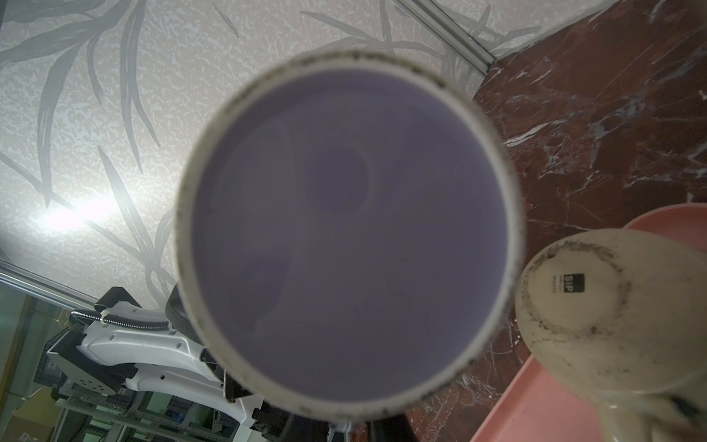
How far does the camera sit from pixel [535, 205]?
~29.7 centimetres

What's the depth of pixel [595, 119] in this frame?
~27.9 centimetres

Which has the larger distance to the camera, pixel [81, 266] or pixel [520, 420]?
pixel [81, 266]

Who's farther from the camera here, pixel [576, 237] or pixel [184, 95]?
pixel [184, 95]

